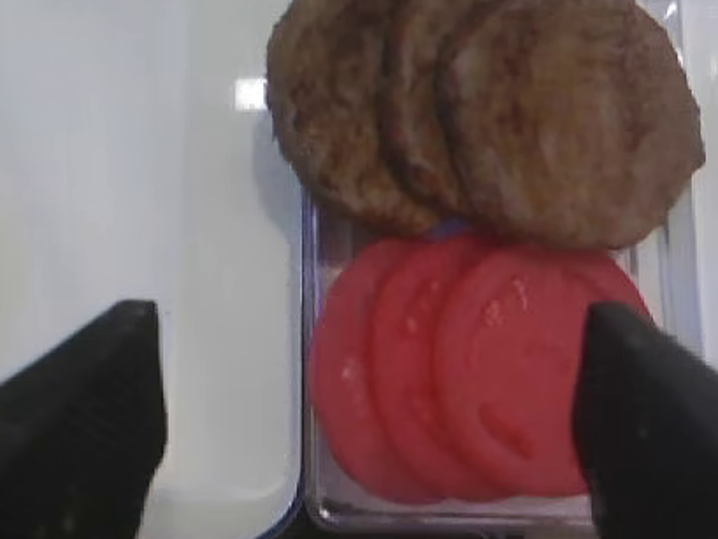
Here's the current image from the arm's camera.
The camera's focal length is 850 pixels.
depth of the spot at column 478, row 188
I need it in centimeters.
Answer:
Around 24.2 centimeters.
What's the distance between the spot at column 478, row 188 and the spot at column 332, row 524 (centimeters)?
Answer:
Looks like 11.3 centimeters.
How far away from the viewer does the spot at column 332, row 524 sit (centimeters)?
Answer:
I'd estimate 27.3 centimeters.
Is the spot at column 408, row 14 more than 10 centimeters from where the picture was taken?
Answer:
Yes.
